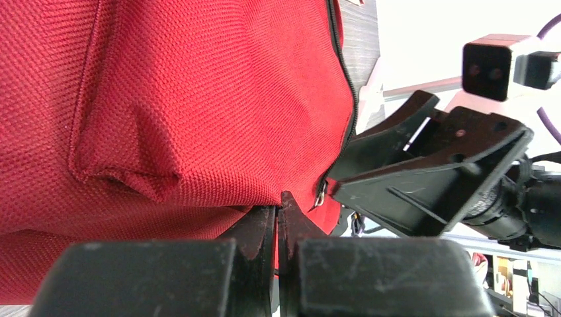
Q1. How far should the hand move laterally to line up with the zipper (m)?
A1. right by 0.030

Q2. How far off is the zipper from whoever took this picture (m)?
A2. 0.188

